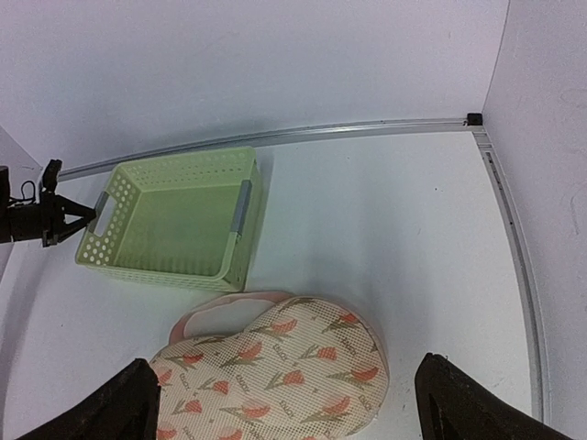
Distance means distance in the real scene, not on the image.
1. Could you work out the distance between the spot at pixel column 411, row 372 and the spot at pixel column 111, row 243? Answer in a sentence.
The segment joining the spot at pixel column 411, row 372 and the spot at pixel column 111, row 243 has a length of 523mm.
2. What's the distance from my viewpoint to the spot at pixel column 411, row 372? Answer in a sentence.
The distance between the camera and the spot at pixel column 411, row 372 comes out to 327mm.
3. Which one's nearer, the spot at pixel column 102, row 331 or the spot at pixel column 470, row 316? Answer in a sentence.
Of the spot at pixel column 102, row 331 and the spot at pixel column 470, row 316, nearest the camera position is the spot at pixel column 470, row 316.
4. What is the distance between the camera and the spot at pixel column 239, row 140? Answer in a sentence.
The camera sees the spot at pixel column 239, row 140 at a depth of 622mm.
5. Which object, the spot at pixel column 100, row 180 or the spot at pixel column 201, row 417, has more distance to the camera? Answer in a sentence.
Depth comparison of the spot at pixel column 100, row 180 and the spot at pixel column 201, row 417: the farther is the spot at pixel column 100, row 180.
6. What's the range from the camera to the spot at pixel column 111, row 243? Answer in a sentence.
In this image, the depth of the spot at pixel column 111, row 243 is roughly 514mm.
